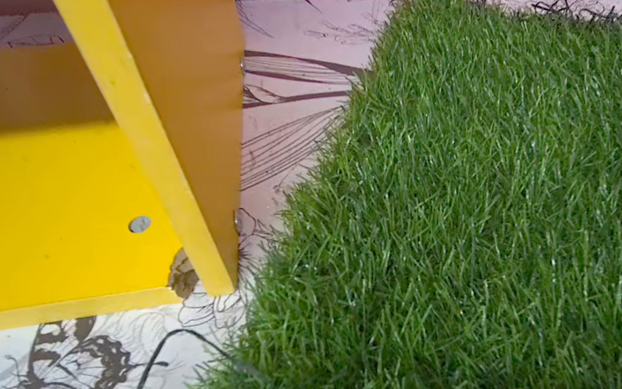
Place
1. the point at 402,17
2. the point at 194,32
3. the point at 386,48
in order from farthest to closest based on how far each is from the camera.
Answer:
the point at 402,17
the point at 386,48
the point at 194,32

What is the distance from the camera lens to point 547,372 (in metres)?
0.14

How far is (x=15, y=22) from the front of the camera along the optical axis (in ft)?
1.34

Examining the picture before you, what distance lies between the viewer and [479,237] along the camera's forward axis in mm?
177

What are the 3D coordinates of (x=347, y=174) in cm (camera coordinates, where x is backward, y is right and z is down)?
(-20.2, 1.7, -0.8)

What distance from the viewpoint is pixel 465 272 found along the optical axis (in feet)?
0.54

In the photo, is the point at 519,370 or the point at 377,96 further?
the point at 377,96

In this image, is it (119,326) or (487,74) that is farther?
(487,74)

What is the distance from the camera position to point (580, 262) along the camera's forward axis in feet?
0.54

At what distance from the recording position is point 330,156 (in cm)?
21.6

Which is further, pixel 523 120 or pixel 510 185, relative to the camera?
pixel 523 120

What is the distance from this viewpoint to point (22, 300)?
0.694ft

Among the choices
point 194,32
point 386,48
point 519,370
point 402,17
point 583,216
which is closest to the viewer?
point 519,370

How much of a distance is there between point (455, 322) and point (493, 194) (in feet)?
0.21

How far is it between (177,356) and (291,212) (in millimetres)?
72

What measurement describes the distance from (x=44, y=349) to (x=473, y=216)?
0.18m

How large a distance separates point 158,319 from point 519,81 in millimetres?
213

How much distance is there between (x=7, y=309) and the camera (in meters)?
0.21

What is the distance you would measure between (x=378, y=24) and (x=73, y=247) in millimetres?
248

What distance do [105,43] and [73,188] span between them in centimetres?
14.1

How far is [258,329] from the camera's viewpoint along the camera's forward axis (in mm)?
160

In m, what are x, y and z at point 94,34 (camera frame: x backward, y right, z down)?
(-0.129, -0.052, -0.037)

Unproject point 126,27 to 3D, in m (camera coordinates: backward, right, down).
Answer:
(-0.134, -0.047, -0.040)
